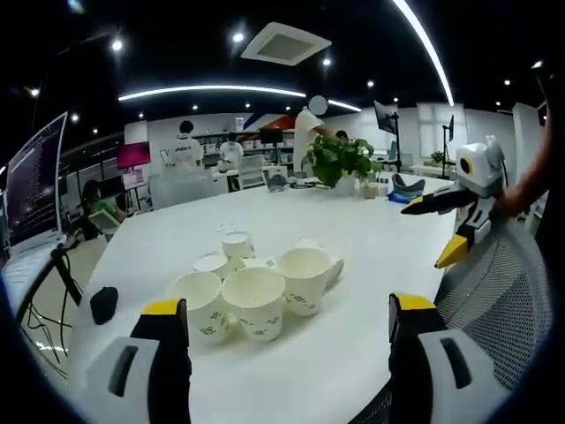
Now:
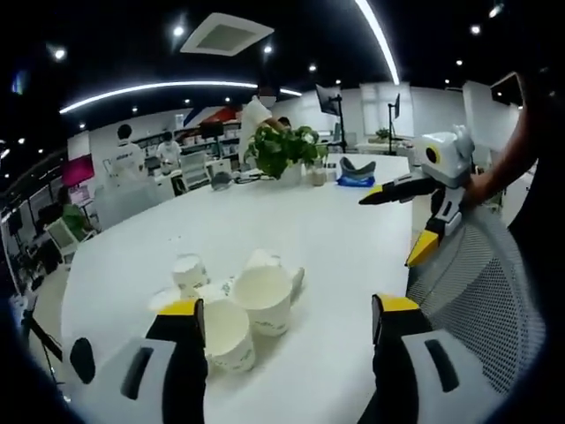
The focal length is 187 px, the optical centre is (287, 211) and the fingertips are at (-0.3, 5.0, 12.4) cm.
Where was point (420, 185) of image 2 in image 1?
[457, 197]
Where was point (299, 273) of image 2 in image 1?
[339, 263]
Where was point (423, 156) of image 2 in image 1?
[458, 168]
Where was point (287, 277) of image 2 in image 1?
[328, 258]
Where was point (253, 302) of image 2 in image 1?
[293, 273]
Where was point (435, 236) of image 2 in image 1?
[464, 240]
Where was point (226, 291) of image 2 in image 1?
[270, 265]
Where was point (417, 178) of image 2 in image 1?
[454, 190]
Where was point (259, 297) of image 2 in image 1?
[300, 269]
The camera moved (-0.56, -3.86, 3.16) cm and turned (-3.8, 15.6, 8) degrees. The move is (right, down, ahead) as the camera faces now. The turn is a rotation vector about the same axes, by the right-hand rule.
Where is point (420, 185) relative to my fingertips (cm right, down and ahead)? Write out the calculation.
In image 1: (457, 197)
Lens distortion: too large to triangulate
Depth ≈ 24.3 cm
Right of the camera ≈ 21.5 cm
Down from the camera ≈ -4.1 cm
From the fingertips = (right, down, depth) − fingertips = (21.5, -4.1, 24.3) − (-0.3, 5.0, 12.4) = (21.8, -9.1, 11.9) cm
Between the fingers? no
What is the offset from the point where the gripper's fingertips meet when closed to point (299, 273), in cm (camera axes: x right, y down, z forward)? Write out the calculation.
In image 1: (339, 263)
Lens distortion: small
With the camera's turn undone = (339, 263) rotated by (3.8, -15.6, -8) degrees = (292, 244)
Disparity in y = 244 − 273 = -29 px
Pixels from centre = 244 − 211 = 33 px
Depth = (focal length × move down − pixels from centre × move ahead) / disparity = (187 × (-3.86) − 33 × 3.16) / (-29) = (-721.82 − 104.28) / (-29) = -826.1 / (-29) = 28.5 cm
Right of the camera ≈ 2.0 cm
Down from the camera ≈ 9.8 cm
From the fingertips = (right, down, depth) − fingertips = (2.0, 9.8, 28.5) − (-0.3, 5.0, 12.4) = (2.3, 4.8, 16.1) cm
Between the fingers? no
